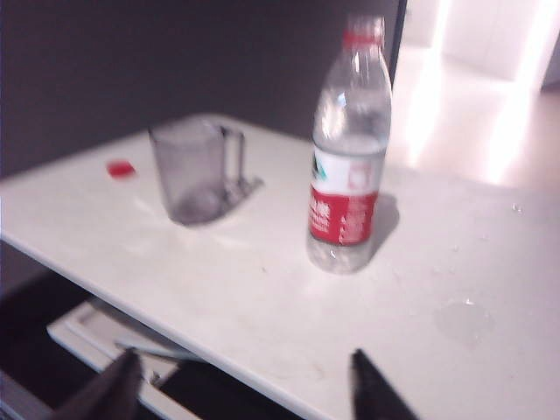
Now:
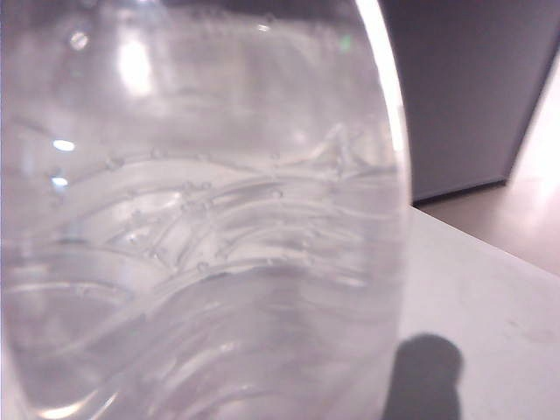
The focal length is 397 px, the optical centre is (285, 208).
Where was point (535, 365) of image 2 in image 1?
[397, 191]
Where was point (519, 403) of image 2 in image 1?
[391, 202]
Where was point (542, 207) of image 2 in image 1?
[410, 165]
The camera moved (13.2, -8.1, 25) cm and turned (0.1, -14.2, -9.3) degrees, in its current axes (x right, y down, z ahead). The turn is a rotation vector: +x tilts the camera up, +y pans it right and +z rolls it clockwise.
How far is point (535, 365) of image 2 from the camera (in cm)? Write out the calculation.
Match in image 1: (397, 191)
Lens distortion: small
Without the rotation = (397, 191) rotated by (-0.1, 14.2, 9.3) degrees = (515, 219)
Parallax in y = 219 - 365 = -146 px
Pixels from centre = 219 - 208 = 11 px
Depth = (focal length * move down - pixels from centre * move ahead) / parallax = (397 * (-8.1) - 11 * 25) / (-146) = (-3215.7 - 275) / (-146) = -3490.7 / (-146) = 23.9 cm
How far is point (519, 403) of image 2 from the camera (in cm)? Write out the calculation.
Match in image 1: (391, 202)
Lens distortion: small
Without the rotation = (391, 202) rotated by (-0.1, 14.2, 9.3) degrees = (505, 230)
Parallax in y = 230 - 403 = -173 px
Pixels from centre = 230 - 208 = 22 px
Depth = (focal length * move down - pixels from centre * move ahead) / parallax = (397 * (-8.1) - 22 * 25) / (-173) = (-3215.7 - 550) / (-173) = -3765.7 / (-173) = 21.8 cm
